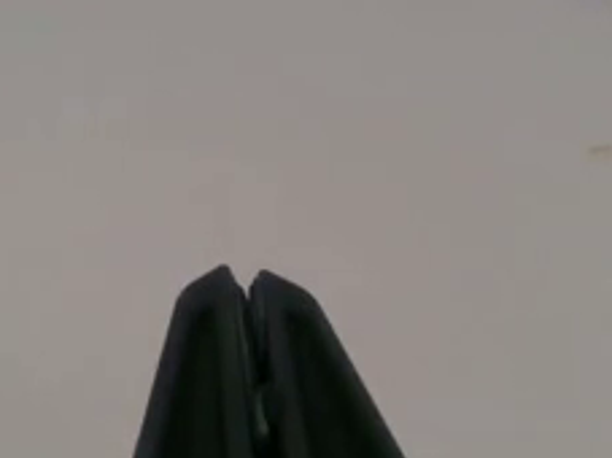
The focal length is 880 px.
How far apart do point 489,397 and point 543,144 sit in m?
0.200

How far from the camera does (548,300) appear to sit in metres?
0.434

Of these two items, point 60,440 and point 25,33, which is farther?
point 25,33

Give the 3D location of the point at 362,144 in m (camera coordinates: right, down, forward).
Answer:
(0.029, -0.046, 0.510)

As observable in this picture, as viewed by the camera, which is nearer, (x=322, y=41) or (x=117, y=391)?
(x=117, y=391)

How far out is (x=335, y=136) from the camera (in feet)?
1.678

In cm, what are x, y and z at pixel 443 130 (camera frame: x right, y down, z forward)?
(7.5, -5.5, 53.0)

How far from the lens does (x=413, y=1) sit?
64.3 cm

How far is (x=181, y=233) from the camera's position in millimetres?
434

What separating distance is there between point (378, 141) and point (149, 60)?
149mm

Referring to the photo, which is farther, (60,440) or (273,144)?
(273,144)

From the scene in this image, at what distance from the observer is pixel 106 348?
371mm

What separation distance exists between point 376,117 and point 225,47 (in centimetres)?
10.9

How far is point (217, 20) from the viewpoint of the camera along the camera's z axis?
0.589m

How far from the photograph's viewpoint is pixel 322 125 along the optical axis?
0.519 metres

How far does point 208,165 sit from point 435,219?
121 millimetres

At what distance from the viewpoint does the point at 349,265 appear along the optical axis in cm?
43.3

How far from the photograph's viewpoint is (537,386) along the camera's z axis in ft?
1.283

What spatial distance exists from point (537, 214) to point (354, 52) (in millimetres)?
170

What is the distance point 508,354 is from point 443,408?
0.047 m

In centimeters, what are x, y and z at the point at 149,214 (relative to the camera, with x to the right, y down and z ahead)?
(-8.0, -0.7, 44.1)
